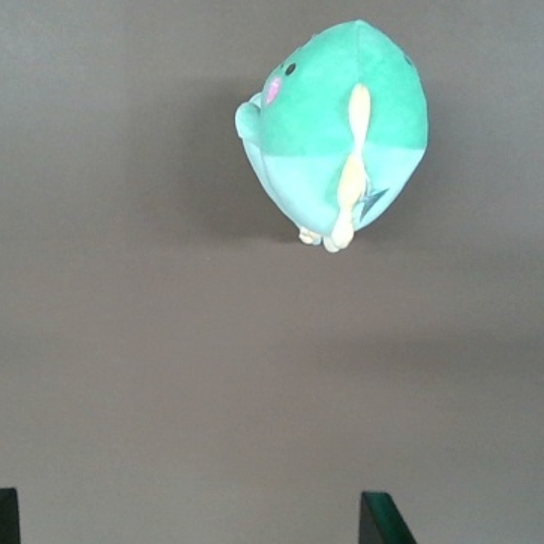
**Question:** left or right of the gripper, the plush?
**Answer:** Right.

**Question:** camera to the plush distance pls
Answer in m.
**Answer:** About 0.32m.

**Question:** in gripper-cam coordinates, is the plush an up move or a down move?
**Answer:** Up.

